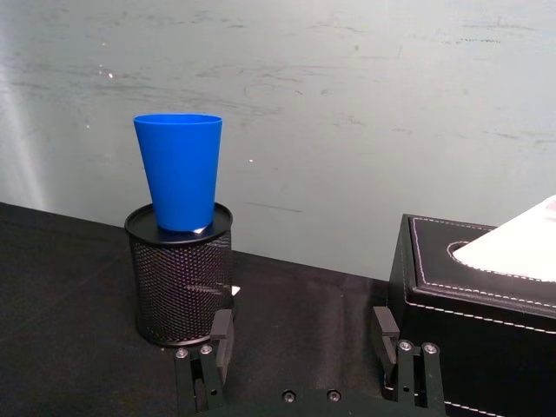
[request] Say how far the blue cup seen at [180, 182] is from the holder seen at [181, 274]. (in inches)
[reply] 2.6 in.
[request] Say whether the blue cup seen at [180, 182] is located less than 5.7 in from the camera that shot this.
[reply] No.
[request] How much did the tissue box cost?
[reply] Can't tell from the photo
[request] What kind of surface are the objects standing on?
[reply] They are standing on a flat surface that looks covered in black cloth.
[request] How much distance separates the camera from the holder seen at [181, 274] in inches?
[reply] 9.8 in.
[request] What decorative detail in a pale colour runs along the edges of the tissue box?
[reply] Stitching
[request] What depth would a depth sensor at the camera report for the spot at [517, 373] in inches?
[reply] 8.0 in.
